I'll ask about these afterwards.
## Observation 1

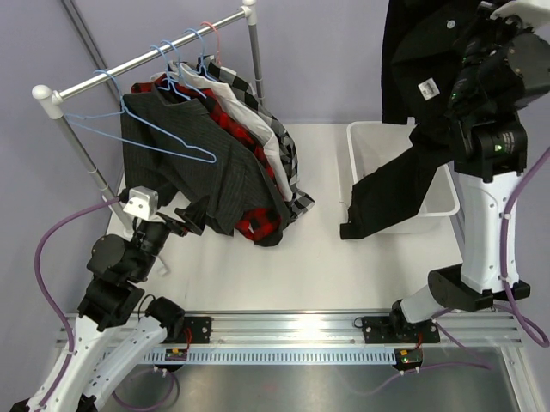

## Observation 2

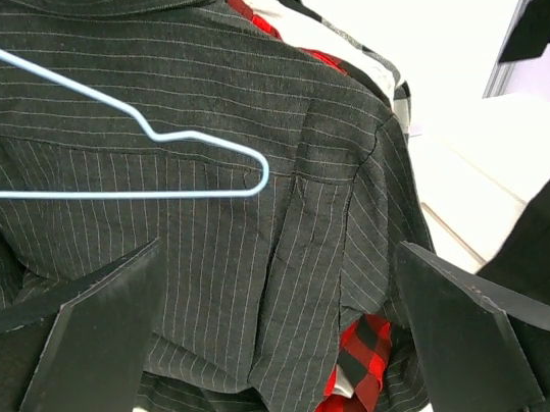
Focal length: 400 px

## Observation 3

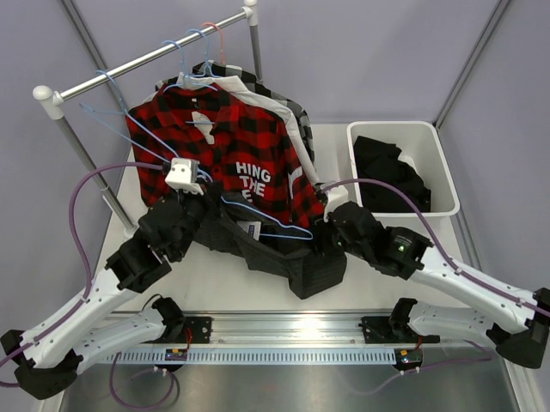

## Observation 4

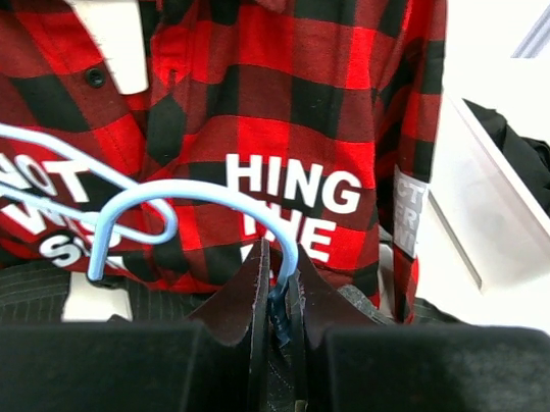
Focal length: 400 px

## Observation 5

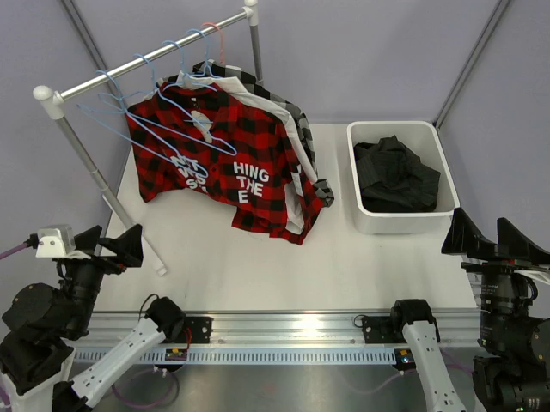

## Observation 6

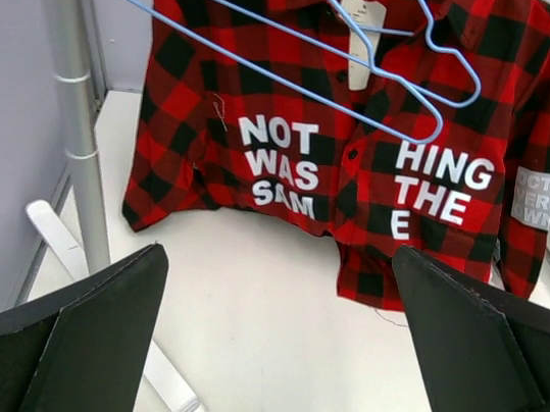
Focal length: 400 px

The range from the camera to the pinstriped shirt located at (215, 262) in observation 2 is 32.5 cm.
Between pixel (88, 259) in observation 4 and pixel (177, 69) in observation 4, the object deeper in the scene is pixel (88, 259) in observation 4.
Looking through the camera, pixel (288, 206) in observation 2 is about 30.3 cm away.
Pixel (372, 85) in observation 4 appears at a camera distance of 28.6 cm.
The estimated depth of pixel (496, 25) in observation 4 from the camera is 77.6 cm.
